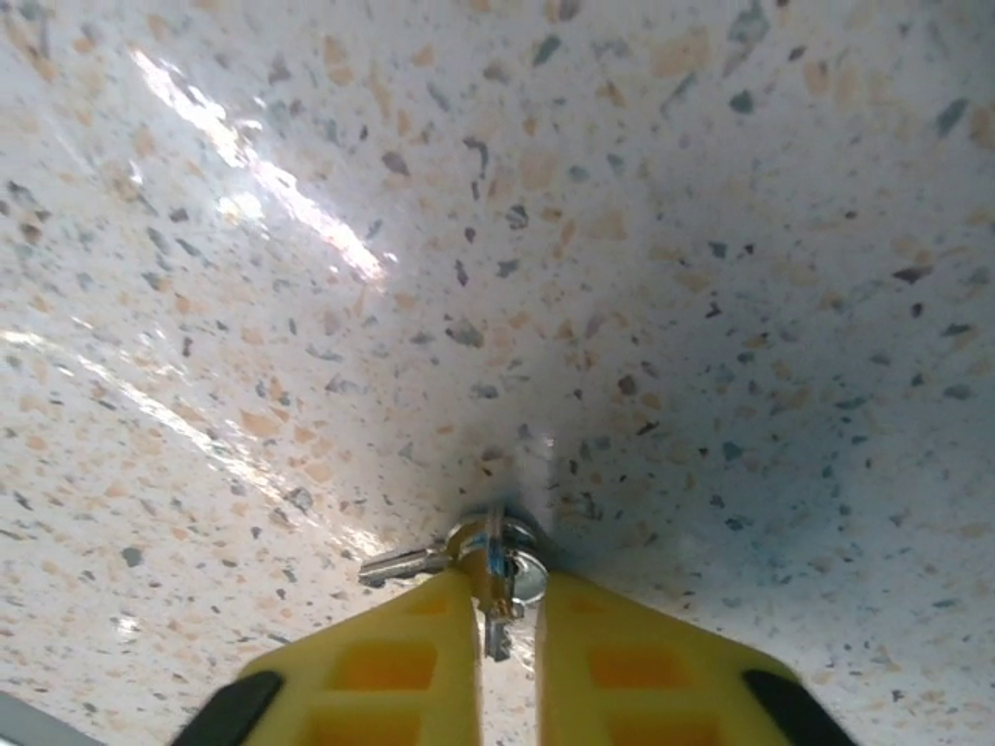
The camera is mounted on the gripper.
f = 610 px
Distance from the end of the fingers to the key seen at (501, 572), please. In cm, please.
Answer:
Around 1.0 cm.
